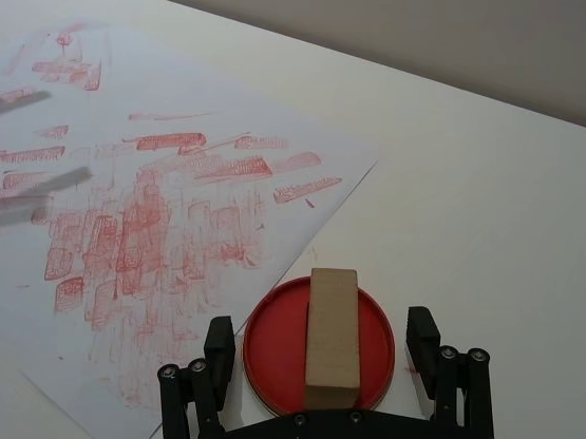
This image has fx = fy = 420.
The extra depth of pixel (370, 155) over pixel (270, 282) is 51 mm.
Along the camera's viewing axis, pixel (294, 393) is 170 mm out.
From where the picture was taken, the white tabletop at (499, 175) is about 249 mm away.
